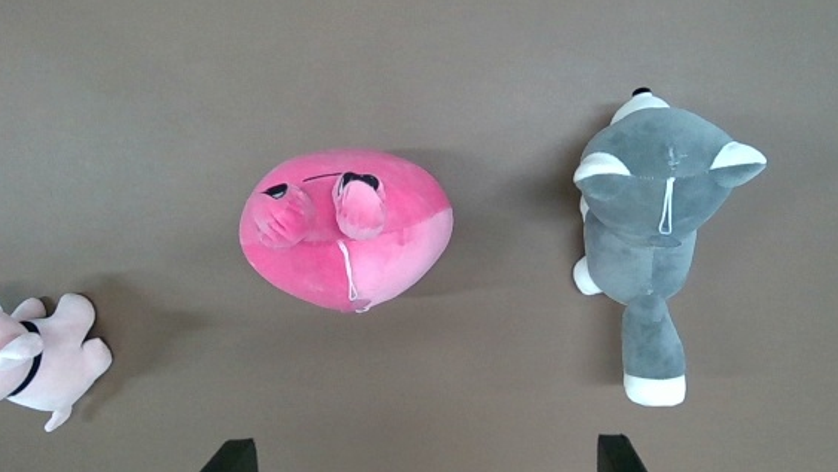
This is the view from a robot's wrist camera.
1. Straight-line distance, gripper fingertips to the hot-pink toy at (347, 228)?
27.7cm.
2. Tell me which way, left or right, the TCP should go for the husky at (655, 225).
Right.
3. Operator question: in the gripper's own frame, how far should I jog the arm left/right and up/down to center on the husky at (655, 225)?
Right 16.1cm, up 3.6cm.
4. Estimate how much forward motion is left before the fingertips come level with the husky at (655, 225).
28.9cm.
